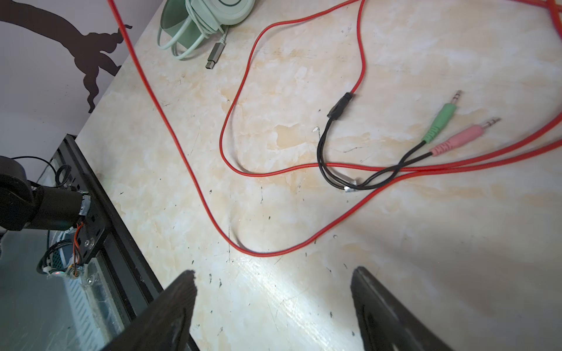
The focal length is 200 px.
Q: how far apart the surface at (287, 216) and the surface at (405, 227)
(A) 9.7 centimeters (B) 17.0 centimeters
A: A
Q: Find the depth of the surface at (277, 212).
(A) 39.9 centimeters (B) 19.9 centimeters (C) 79.8 centimeters
A: B
Q: Measured from the camera, is the surface at (217, 88) farther than the surface at (345, 146)?
(A) Yes (B) No
A: A
Q: Of the surface at (405, 227) and the surface at (155, 282), which is a longer way from the camera?
(A) the surface at (155, 282) (B) the surface at (405, 227)
A: A
Q: Depth to the surface at (287, 216), please.
(A) 19.3 centimeters (B) 13.3 centimeters (C) 9.2 centimeters
A: A
Q: Is the surface at (110, 34) at less than 120 centimeters from the camera?
(A) No (B) Yes
A: B
Q: How far is the surface at (217, 88) away from the surface at (345, 146)?
(A) 31.8 centimeters (B) 68.4 centimeters (C) 46.6 centimeters (D) 21.7 centimeters
A: D
Q: What's the distance between the surface at (110, 34) and the surface at (277, 212)?
(A) 66.8 centimeters (B) 127.5 centimeters (C) 464.1 centimeters (D) 243.3 centimeters
A: A
